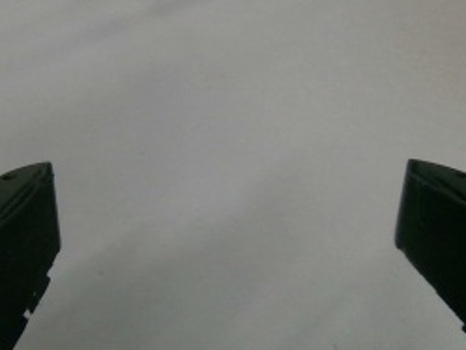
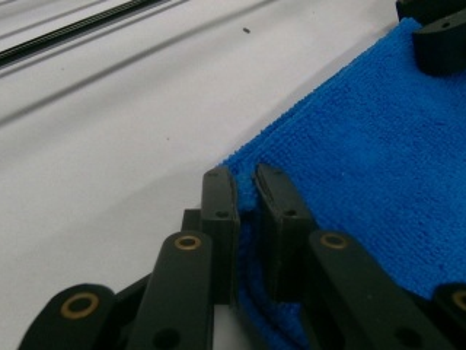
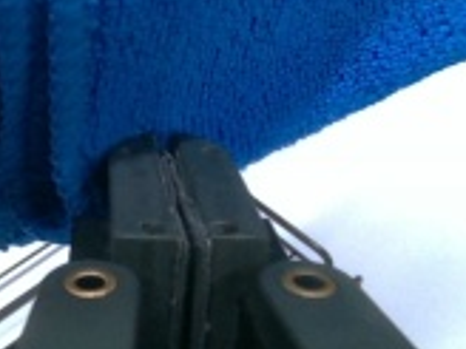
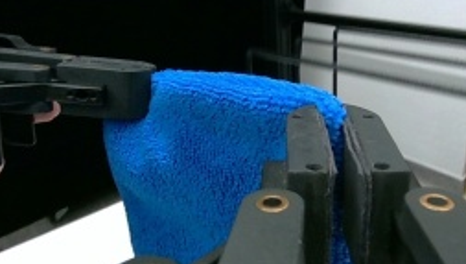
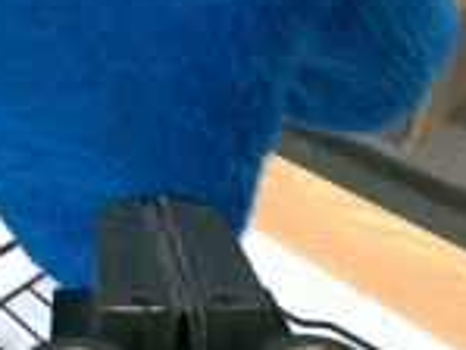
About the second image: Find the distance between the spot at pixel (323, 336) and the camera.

6.6 cm.

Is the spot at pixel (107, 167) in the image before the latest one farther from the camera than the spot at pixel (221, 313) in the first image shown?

Yes.

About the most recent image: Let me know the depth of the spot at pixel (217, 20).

12.8 cm.

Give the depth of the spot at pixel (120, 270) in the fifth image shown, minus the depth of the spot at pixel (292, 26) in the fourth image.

-149.3 cm.

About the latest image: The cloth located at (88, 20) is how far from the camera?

14.0 cm.

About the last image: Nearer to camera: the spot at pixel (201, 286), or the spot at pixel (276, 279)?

The spot at pixel (201, 286).

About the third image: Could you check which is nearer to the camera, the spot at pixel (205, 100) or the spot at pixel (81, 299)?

The spot at pixel (81, 299).

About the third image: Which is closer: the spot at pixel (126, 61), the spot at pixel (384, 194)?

The spot at pixel (126, 61).

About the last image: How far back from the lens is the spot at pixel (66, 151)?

15.6 cm.

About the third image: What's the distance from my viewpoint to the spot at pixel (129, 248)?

7.6 cm.

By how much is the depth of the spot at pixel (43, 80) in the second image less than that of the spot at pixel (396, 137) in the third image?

35.6 cm.

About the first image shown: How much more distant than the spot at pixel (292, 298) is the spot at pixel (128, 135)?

2.1 cm.

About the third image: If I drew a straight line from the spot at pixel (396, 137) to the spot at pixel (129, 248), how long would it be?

42.2 cm.

